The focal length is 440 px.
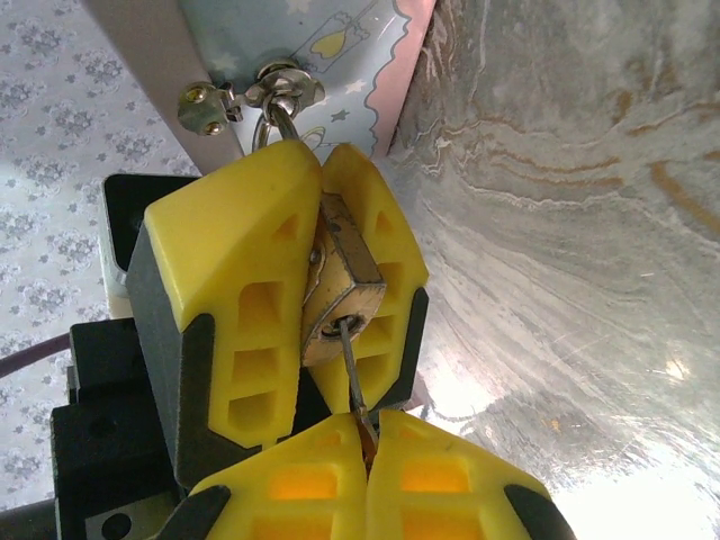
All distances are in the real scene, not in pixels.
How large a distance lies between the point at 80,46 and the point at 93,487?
737 millimetres

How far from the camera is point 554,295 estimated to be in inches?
4.12

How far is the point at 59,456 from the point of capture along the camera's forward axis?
0.103 metres

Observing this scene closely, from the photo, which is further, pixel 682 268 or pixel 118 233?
pixel 118 233

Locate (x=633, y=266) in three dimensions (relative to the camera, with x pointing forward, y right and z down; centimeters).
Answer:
(7.7, 4.8, -0.1)

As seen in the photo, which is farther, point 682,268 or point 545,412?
point 545,412

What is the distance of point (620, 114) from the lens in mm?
68

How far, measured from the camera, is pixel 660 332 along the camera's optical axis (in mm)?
76

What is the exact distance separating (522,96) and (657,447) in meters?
0.076

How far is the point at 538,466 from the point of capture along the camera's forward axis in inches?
5.93

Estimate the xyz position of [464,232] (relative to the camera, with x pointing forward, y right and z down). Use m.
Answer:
(0.144, 0.034, -0.013)

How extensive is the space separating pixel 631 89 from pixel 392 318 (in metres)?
0.068

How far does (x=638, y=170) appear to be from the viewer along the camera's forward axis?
0.069 metres

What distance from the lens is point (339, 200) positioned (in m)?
0.096

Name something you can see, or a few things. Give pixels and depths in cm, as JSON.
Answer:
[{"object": "key", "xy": [351, 377], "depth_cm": 9.2}, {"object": "padlock", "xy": [343, 287], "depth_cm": 8.3}]

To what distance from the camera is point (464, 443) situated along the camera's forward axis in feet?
0.249

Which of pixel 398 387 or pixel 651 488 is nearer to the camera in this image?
pixel 651 488

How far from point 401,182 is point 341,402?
11.2 centimetres
